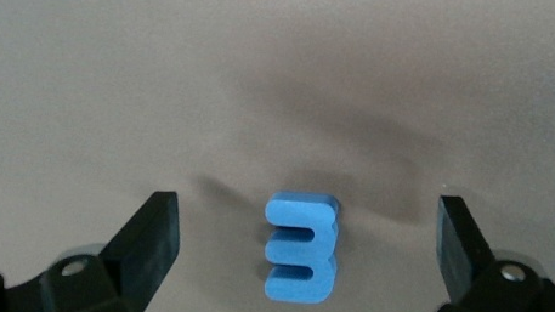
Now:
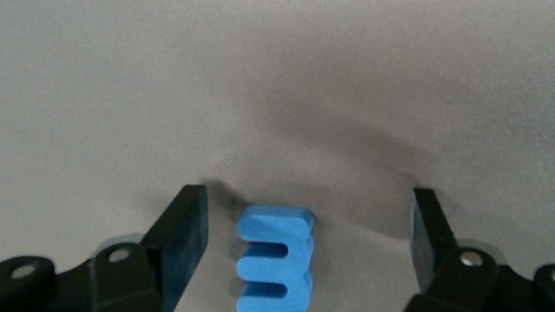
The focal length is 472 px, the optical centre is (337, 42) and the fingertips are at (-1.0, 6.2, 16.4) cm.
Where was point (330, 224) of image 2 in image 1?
[354, 211]
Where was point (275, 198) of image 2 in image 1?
[301, 185]
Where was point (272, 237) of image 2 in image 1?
[299, 222]
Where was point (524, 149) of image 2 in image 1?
[542, 141]
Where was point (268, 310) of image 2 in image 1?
[296, 291]
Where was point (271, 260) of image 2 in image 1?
[298, 244]
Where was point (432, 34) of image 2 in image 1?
[454, 28]
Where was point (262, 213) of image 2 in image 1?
[289, 198]
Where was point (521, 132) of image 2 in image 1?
[540, 124]
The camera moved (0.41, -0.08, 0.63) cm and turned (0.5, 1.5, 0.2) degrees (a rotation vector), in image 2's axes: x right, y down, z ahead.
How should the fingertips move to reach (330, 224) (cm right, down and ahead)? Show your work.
In image 1: (354, 211)
Lens distortion: small, but the shift is too small to rely on once the turn is undone
Estimated depth ≈ 15.8 cm
Right of the camera = (x - centre x) · depth / focal length = (330 - 337) · 15.8 / 472 = -0.2 cm
Down from the camera = (y - centre y) · depth / focal length = (224 - 42) · 15.8 / 472 = 6.1 cm
Offset = (right, down, depth) - fingertips = (-0.2, 6.1, 15.8) - (-1.0, 6.2, 16.4) = (0.8, -0.1, -0.6) cm
Between the fingers? yes
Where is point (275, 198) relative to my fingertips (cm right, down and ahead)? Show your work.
In image 1: (301, 185)
Lens distortion: small
With the camera's turn undone = (301, 185) rotated by (-0.5, -1.5, -0.2) degrees = (289, 190)
Parallax in x = 289 - 275 = 14 px
Pixels from centre = 289 - 337 = -48 px
Depth = (focal length · move right - pixels from centre · move ahead) / parallax = (472 · 0.41 - (-48) · 0.63) / 14 = (193.52 - (-30.24)) / 14 = 223.76 / 14 = 16.0 cm
Right of the camera = (x - centre x) · depth / focal length = (275 - 337) · 16.0 / 472 = -2.1 cm
Down from the camera = (y - centre y) · depth / focal length = (198 - 42) · 16.0 / 472 = 5.3 cm
Offset = (right, down, depth) - fingertips = (-2.1, 5.3, 16.0) - (-1.0, 6.2, 16.4) = (-1.1, -0.9, -0.4) cm
Between the fingers? yes
